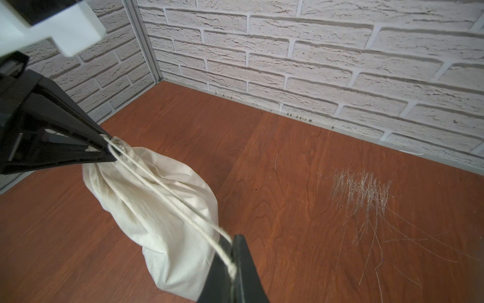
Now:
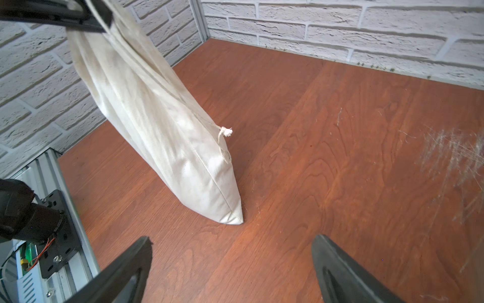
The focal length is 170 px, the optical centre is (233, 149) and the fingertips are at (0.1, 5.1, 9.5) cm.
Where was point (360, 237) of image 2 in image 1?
[296, 270]
